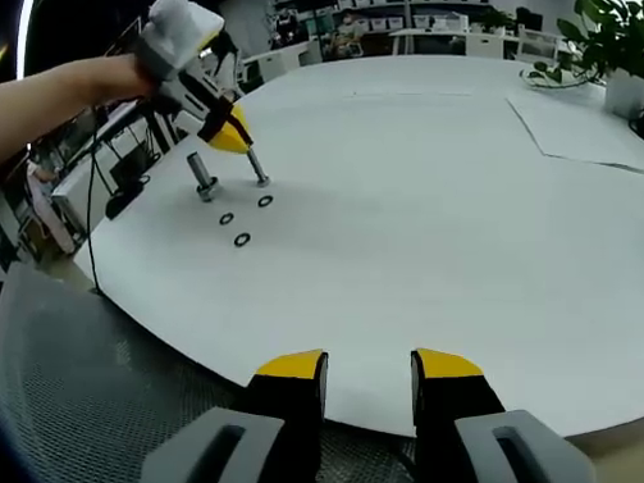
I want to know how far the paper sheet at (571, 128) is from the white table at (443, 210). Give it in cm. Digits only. 34.5
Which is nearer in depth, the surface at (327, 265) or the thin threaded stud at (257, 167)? surface at (327, 265)
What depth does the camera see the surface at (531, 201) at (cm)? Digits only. 20.4
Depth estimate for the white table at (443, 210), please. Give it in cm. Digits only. 22.9
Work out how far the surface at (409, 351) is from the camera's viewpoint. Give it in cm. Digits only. 15.3
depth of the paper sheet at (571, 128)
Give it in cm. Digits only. 27.5
